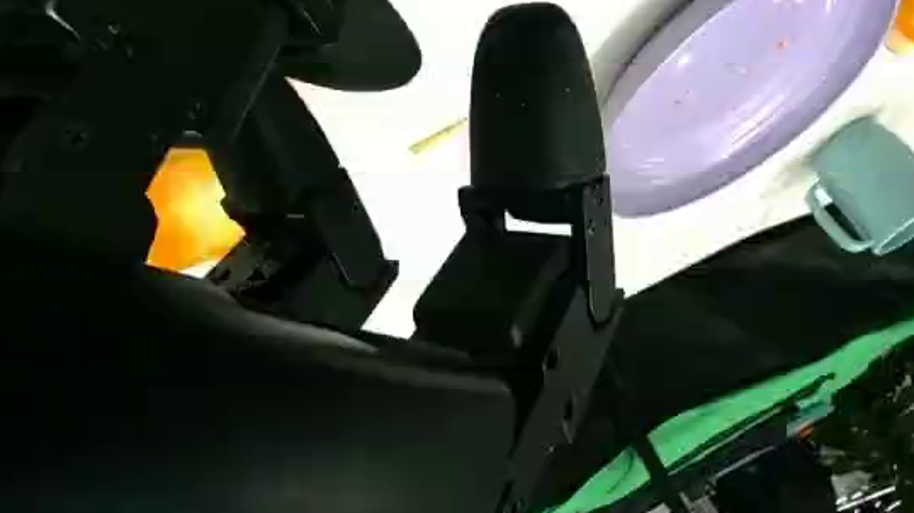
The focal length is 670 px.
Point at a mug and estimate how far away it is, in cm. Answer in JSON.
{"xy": [880, 184], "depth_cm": 52.2}
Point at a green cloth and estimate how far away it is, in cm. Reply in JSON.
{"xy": [700, 428], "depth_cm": 102.6}
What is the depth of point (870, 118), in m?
0.552
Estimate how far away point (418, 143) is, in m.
0.298
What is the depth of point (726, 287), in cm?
103.0
